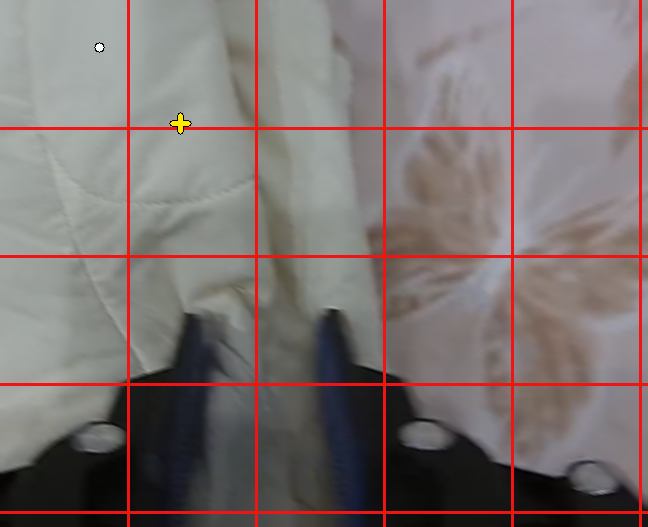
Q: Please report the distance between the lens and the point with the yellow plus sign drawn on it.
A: approximately 0.114m
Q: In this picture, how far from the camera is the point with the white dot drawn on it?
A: approximately 0.109m
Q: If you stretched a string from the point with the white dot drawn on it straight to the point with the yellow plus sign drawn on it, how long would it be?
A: approximately 0.026m
